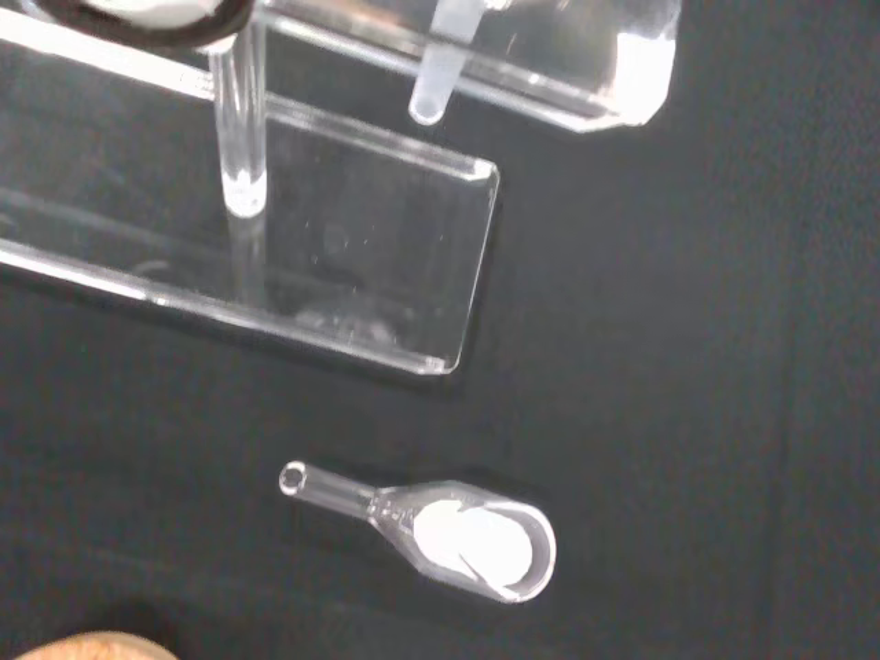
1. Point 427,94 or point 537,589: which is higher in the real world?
point 427,94
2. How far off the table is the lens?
about 32.7 centimetres
